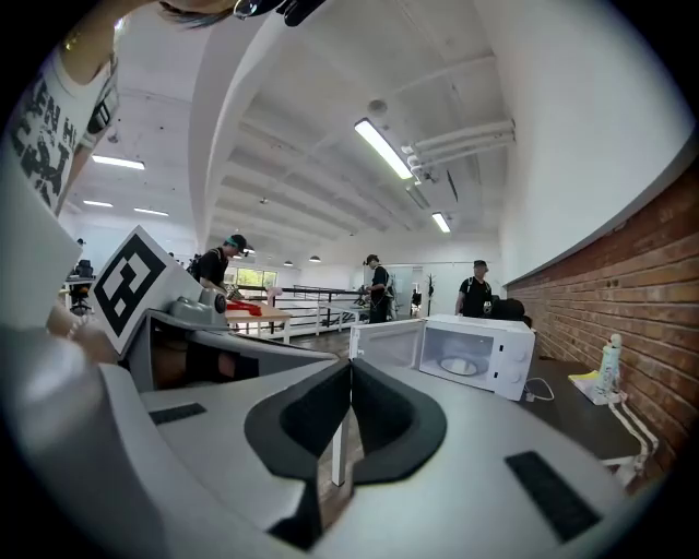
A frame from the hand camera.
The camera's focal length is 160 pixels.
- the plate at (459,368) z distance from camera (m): 0.55
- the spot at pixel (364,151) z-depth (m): 2.37
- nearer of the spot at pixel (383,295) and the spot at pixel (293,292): spot at pixel (383,295)
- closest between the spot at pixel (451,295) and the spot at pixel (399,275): spot at pixel (451,295)
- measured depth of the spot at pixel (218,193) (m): 3.46
